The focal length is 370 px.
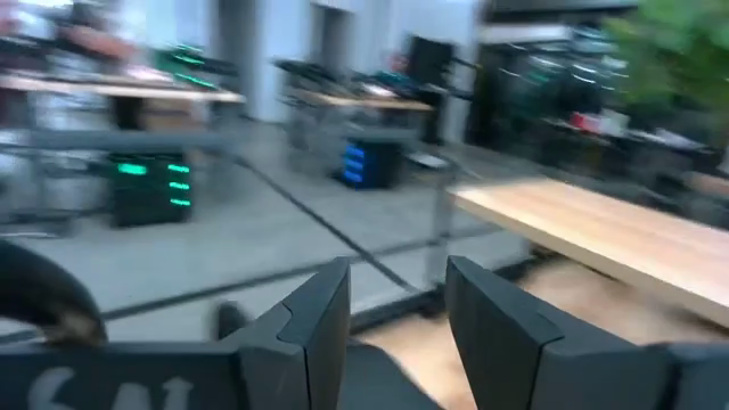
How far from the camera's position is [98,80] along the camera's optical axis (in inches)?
89.43

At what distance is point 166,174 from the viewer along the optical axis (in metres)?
2.408

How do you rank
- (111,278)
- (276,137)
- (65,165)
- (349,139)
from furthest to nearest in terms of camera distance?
(276,137) > (349,139) > (65,165) > (111,278)

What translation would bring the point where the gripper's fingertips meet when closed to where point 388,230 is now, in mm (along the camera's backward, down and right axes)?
(-2773, 147, 161)

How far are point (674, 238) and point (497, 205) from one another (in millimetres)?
152

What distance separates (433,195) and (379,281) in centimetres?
194.7

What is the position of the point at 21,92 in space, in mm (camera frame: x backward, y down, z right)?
(-2035, -649, -1925)

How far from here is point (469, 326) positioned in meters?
0.087

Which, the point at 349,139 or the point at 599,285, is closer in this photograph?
the point at 599,285

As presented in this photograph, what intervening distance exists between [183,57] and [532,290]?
3.019 meters

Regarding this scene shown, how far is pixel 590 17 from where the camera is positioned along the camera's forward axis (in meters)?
4.251

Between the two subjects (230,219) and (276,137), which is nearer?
(230,219)

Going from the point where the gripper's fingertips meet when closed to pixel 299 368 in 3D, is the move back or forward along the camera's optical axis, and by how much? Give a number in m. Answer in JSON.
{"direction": "back", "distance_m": 0.059}

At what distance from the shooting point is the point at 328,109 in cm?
364.2

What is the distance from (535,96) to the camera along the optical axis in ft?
14.902

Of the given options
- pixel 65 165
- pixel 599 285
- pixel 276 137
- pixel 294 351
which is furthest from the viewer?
pixel 276 137

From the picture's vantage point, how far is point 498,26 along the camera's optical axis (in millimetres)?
5021

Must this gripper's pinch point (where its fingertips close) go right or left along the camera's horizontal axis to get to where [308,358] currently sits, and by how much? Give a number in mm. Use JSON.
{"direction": "left", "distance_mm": 19}

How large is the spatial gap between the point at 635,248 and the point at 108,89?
2645 millimetres

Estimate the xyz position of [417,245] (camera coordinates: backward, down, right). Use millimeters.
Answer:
(-2701, 264, 369)

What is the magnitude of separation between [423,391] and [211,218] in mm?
2659

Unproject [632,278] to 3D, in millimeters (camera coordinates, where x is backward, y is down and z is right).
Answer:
(-247, 47, 180)

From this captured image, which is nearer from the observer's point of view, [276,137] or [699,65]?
[699,65]

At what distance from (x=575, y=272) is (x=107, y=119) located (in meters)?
2.891

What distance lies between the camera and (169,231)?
93.52 inches

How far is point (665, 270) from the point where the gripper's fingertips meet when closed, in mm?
239

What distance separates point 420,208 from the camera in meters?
3.473
